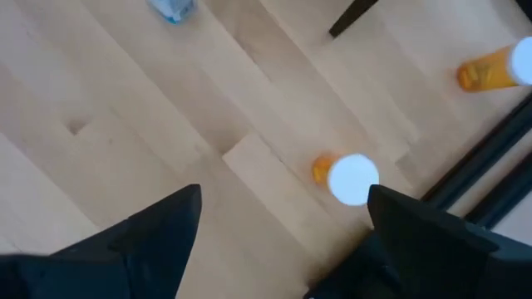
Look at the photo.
Before grasping the white cap at pixel (353, 173), should you move the gripper right? (yes/no)

Yes.

How far forward is the white cap at pixel (353, 173), measured from the fingertips along where the gripper points?

4.4 inches.

